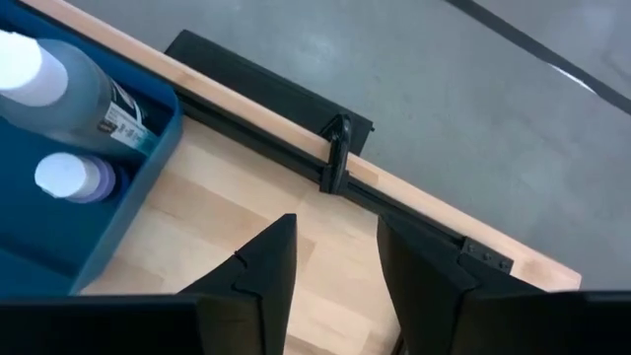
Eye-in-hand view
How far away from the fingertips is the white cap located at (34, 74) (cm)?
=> around 14.7 cm
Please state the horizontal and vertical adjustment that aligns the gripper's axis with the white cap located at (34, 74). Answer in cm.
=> left 13.1 cm and up 4.8 cm
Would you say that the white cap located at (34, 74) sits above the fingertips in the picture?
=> yes
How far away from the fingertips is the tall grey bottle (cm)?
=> around 14.9 cm
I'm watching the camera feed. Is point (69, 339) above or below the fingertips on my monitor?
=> below
